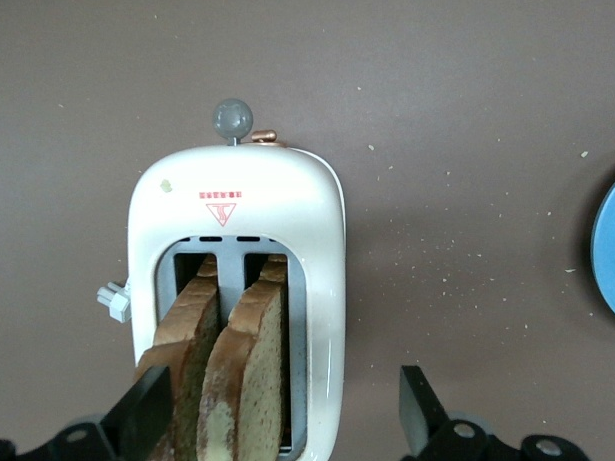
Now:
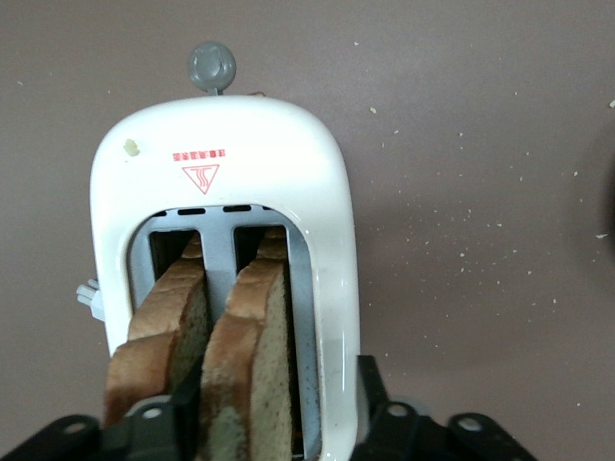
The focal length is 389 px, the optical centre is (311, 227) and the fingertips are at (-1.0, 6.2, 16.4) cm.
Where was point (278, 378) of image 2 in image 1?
[268, 382]
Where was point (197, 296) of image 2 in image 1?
[210, 310]
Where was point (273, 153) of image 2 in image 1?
[280, 196]
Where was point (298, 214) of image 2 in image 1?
[298, 247]
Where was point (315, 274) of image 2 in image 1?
[309, 296]
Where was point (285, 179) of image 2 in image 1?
[289, 218]
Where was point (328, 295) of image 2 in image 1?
[319, 314]
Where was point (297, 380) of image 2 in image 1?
[289, 383]
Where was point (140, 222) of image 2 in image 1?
[168, 245]
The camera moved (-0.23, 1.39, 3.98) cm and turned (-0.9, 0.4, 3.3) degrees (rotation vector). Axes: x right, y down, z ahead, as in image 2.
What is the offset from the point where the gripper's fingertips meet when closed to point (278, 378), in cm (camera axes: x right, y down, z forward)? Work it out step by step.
Match in image 1: (268, 382)
Lens distortion: small
With the camera's turn undone = (268, 382) rotated by (0.9, -0.4, -3.3) degrees = (274, 377)
Parallax in x = 274 - 278 = -4 px, too small to triangulate
Depth by eye ≈ 16.8 cm
Right of the camera = (x - centre x) * depth / focal length = (278 - 311) * 16.8 / 389 = -1.4 cm
Down from the camera = (y - centre y) * depth / focal length = (378 - 227) * 16.8 / 389 = 6.5 cm
From the fingertips = (right, down, depth) - fingertips = (-1.4, 6.5, 16.8) - (-1.0, 6.2, 16.4) = (-0.4, 0.3, 0.4) cm
Between the fingers? yes
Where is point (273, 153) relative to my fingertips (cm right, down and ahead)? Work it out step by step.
Match in image 1: (280, 196)
Lens distortion: small
With the camera's turn undone = (280, 196) rotated by (0.9, -0.4, -3.3) degrees = (275, 192)
Parallax in y = 192 - 153 = 39 px
Pixels from centre = 192 - 227 = -35 px
Depth = (focal length * move down - pixels from centre * move ahead) / parallax = (389 * 1.39 - (-35) * 3.98) / 39 = (540.71 - (-139.3)) / 39 = 680.01 / 39 = 17.4 cm
Right of the camera = (x - centre x) * depth / focal length = (273 - 311) * 17.4 / 389 = -1.7 cm
Down from the camera = (y - centre y) * depth / focal length = (153 - 227) * 17.4 / 389 = -3.3 cm
From the fingertips = (right, down, depth) - fingertips = (-1.7, -3.3, 17.4) - (-1.0, 6.2, 16.4) = (-0.7, -9.5, 1.0) cm
Between the fingers? no
